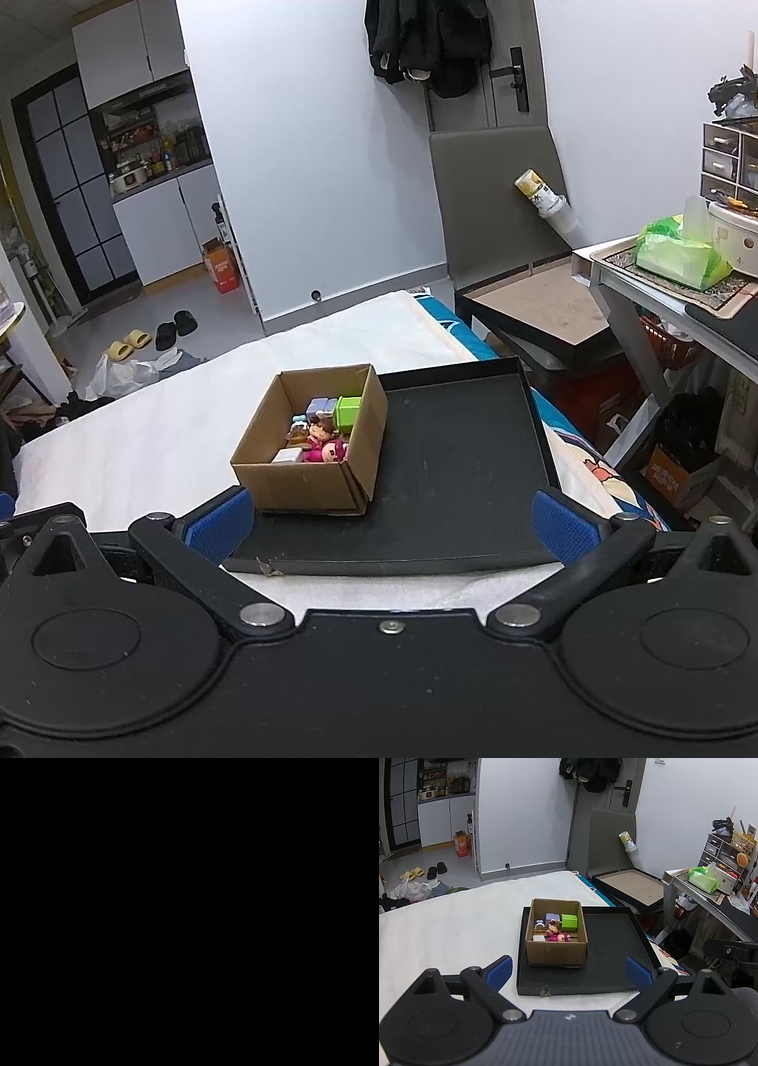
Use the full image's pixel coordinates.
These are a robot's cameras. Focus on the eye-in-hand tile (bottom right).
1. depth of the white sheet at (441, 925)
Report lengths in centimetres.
About 58.3 centimetres
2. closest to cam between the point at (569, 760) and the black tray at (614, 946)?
The black tray at (614, 946)
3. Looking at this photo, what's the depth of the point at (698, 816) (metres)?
About 0.769 metres
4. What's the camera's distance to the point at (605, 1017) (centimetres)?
About 5.8 centimetres
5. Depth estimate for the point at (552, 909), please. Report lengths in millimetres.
About 621 millimetres
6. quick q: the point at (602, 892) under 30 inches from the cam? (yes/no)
No
